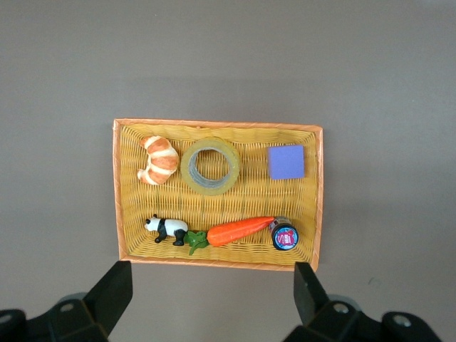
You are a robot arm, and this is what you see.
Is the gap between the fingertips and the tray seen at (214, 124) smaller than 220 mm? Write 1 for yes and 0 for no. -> 0
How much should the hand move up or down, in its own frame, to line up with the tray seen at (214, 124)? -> up 123 mm
